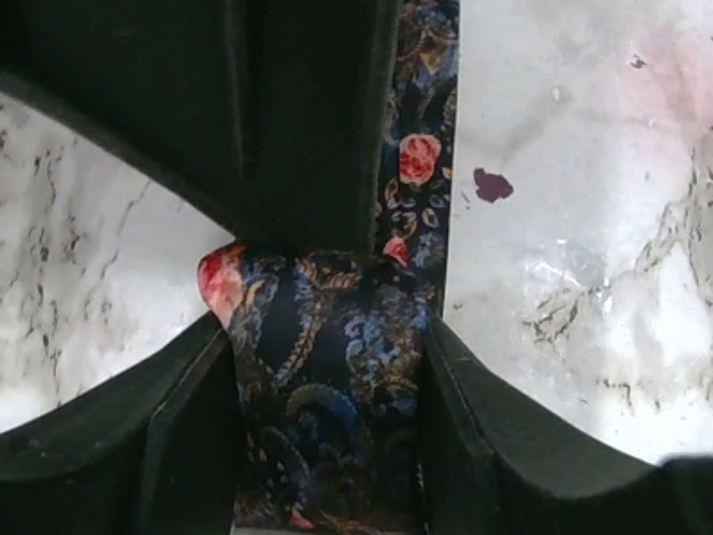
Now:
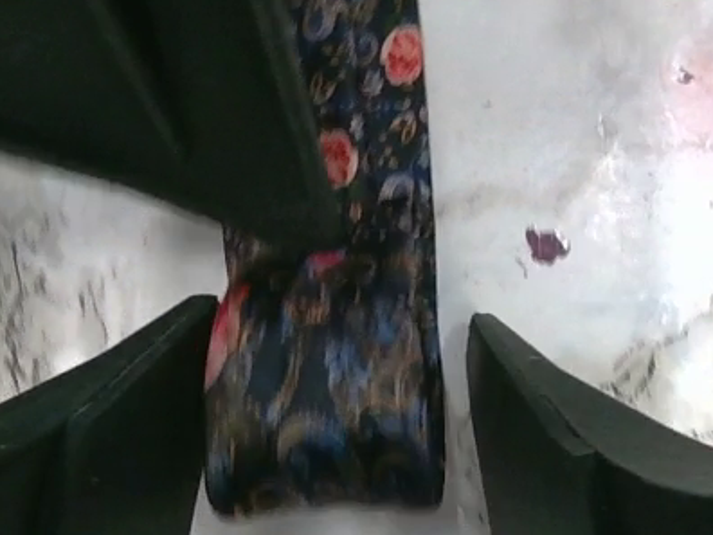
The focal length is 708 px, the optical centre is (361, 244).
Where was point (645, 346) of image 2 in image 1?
[570, 292]
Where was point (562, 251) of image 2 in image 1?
[505, 193]
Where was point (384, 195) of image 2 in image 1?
moved
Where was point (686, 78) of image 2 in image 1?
[639, 63]
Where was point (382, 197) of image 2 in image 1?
moved
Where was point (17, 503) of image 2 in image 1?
on the gripper
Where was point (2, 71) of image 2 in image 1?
moved
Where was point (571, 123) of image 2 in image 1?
[530, 83]
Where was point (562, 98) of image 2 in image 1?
[525, 60]
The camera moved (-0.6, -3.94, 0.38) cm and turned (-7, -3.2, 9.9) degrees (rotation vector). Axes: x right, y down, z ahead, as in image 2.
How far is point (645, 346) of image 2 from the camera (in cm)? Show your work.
Same point in image 1: (570, 292)
Lens distortion: small
Without the rotation = (570, 292) rotated by (7, 3.2, -9.9) degrees = (612, 165)
Shift in y = 165 - 346 = -181 px
Pixels from centre = 165 - 244 = -79 px
Depth = (focal length * move down - pixels from centre * move ahead) / shift = (708 * (-3.94) - (-79) * 0.38) / (-181) = (-2789.52 - (-30.02)) / (-181) = -2759.5 / (-181) = 15.2 cm
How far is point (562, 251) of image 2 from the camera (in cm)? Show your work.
Same point in image 1: (505, 193)
Lens distortion: small
Without the rotation = (505, 193) rotated by (7, 3.2, -9.9) degrees = (531, 76)
Shift in y = 76 - 251 = -175 px
Pixels from centre = 76 - 244 = -168 px
Depth = (focal length * move down - pixels from centre * move ahead) / shift = (708 * (-3.94) - (-168) * 0.38) / (-175) = (-2789.52 - (-63.84)) / (-175) = -2725.68 / (-175) = 15.6 cm
